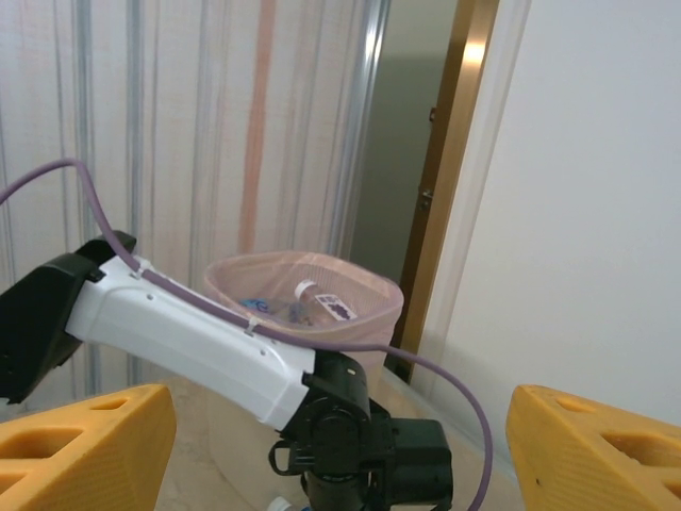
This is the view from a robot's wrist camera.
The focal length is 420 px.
Prompt: Tell me the distance between the camera and the surface at (429, 20). Answer in centimeters. Number only.
Response: 240.0

Prompt: I'd like the distance from the camera to the surface at (371, 119). Answer in centimeters. Number only.
Response: 97.4

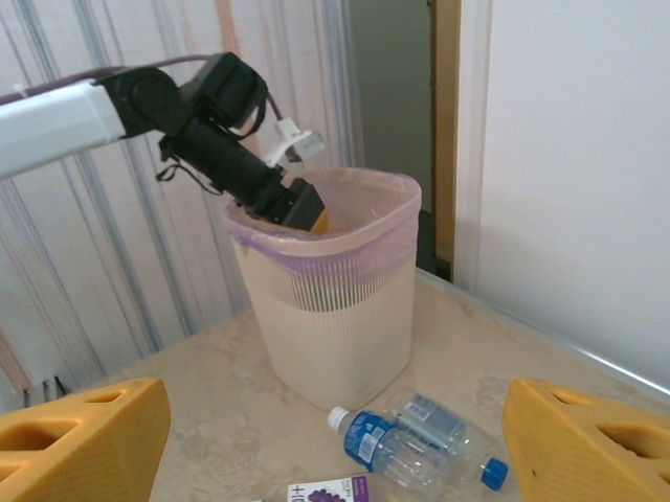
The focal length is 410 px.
Prompt: Tell me the distance between the camera and the surface at (190, 419). Answer in centimeters. Number only.
Response: 63.7

Prompt: I'd like the distance from the camera to the surface at (627, 260). Answer in centimeters. Number only.
Response: 63.8

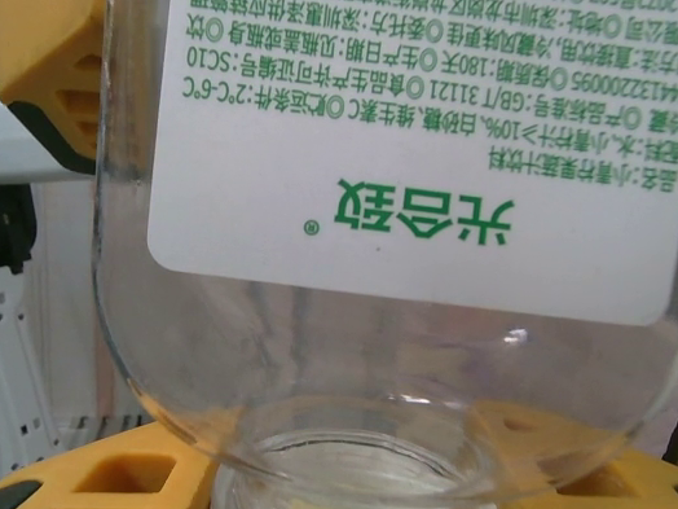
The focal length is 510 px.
Prompt: Tell me the distance between the camera and the surface at (3, 224). Answer in centimeters. Number only.
Response: 39.1

Prompt: I'd like the distance from the camera to the surface at (56, 364). Answer in centimeters. Number only.
Response: 73.8

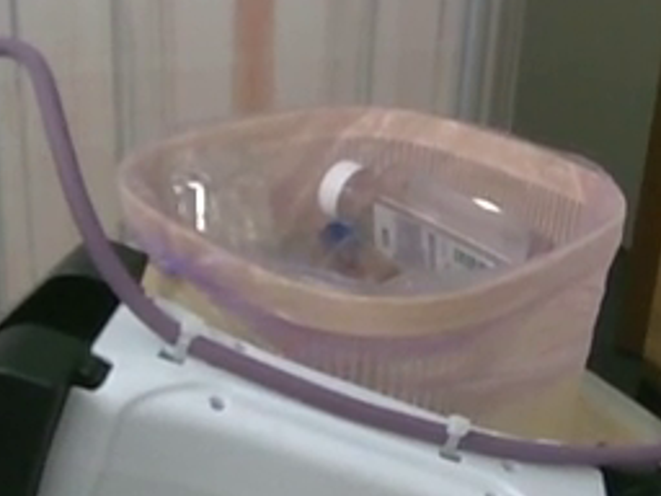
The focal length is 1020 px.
Prompt: Tell me the distance between the camera and the surface at (659, 60). Answer in centimeters. Number only.
Response: 246.9

Prompt: I'd like the distance from the camera to the surface at (540, 45). Answer in centimeters. Number only.
Response: 287.8

